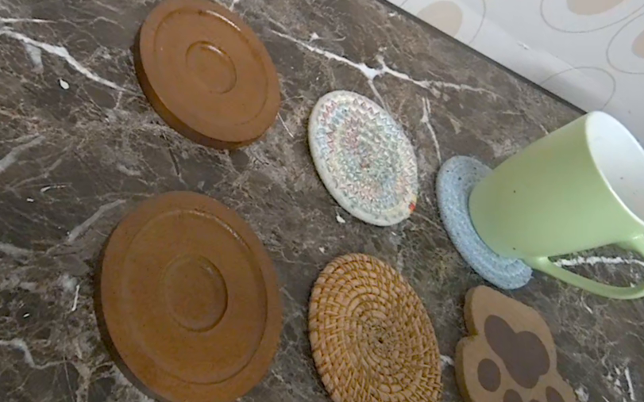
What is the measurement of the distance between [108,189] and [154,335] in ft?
0.264

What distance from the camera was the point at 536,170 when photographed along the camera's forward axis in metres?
0.433

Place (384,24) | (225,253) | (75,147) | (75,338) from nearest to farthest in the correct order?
(75,338) < (75,147) < (225,253) < (384,24)

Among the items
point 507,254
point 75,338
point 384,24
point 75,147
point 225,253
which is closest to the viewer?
point 75,338

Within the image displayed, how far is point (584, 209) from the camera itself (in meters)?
0.413

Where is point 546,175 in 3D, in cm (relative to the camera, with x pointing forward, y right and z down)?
(42.5, 14.9, -1.9)

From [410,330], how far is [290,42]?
0.220 metres

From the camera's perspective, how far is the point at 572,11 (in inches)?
25.17

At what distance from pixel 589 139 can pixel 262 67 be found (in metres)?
0.222

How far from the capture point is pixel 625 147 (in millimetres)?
450

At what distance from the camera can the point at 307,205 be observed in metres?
0.378

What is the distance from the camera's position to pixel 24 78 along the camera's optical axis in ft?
0.887

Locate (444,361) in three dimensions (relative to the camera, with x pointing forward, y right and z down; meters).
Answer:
(0.406, 0.076, 0.101)

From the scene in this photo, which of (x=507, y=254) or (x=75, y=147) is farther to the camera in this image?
(x=507, y=254)

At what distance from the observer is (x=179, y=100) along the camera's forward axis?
32.5cm

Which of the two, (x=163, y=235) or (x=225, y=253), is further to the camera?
(x=225, y=253)

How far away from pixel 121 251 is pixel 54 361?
0.059 meters

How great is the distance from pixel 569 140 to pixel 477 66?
0.700 feet

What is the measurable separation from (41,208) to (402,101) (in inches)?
13.06

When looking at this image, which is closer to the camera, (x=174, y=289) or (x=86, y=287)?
(x=86, y=287)

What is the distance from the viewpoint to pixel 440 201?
466 mm

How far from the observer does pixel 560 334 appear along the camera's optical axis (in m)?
0.508

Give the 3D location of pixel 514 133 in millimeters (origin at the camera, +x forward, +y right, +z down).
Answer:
(597, 182, -66)
